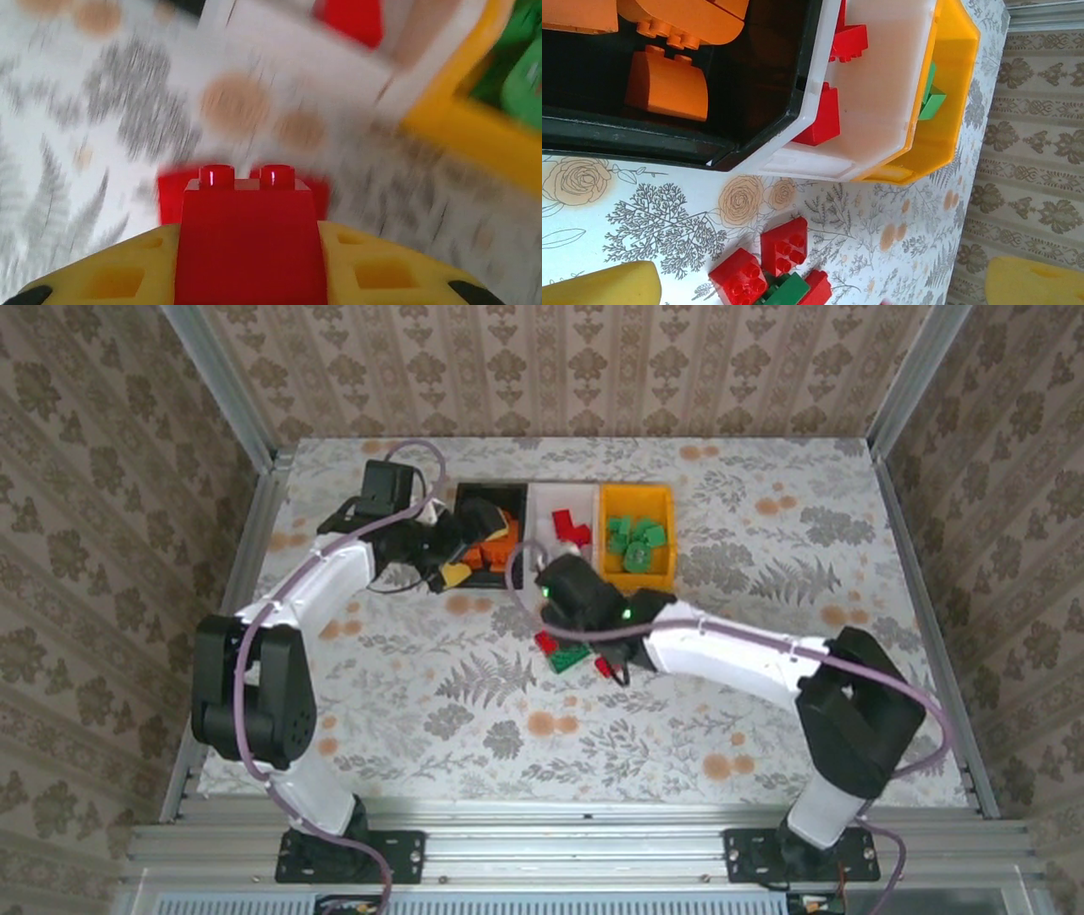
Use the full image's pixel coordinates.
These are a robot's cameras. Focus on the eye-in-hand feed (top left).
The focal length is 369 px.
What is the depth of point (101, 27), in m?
0.233
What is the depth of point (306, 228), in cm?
8.0
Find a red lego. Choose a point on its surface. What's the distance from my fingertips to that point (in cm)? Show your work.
Where the fingertips would meet: pixel (248, 242), depth ~ 9.3 cm
Red lego: pixel (250, 239), depth ~ 7.8 cm
Forward = object depth - fingertip depth = 7.8 - 9.3 = -1.5 cm
Right of the fingertips ~ 0.0 cm
Down from the fingertips ~ -0.6 cm
Total distance = sqrt(forward**2 + right**2 + down**2) = sqrt((-1.5)**2 + 0.0**2 + (-0.6)**2) = 1.6 cm
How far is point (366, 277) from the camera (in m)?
0.070
